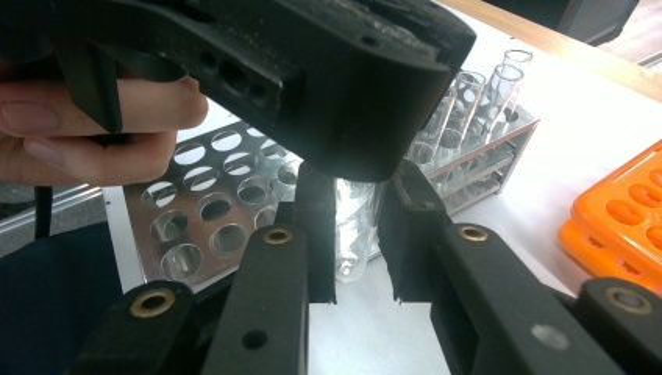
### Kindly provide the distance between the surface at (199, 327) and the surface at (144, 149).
9.6 centimeters.

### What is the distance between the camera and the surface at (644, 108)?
33.0 centimeters.

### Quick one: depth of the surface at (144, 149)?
13.3 centimeters.

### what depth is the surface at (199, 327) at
6.1 centimeters.

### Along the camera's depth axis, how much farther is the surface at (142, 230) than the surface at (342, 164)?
11.2 centimeters.

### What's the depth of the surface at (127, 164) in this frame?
12.8 centimeters.

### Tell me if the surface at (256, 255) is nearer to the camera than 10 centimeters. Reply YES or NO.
YES.

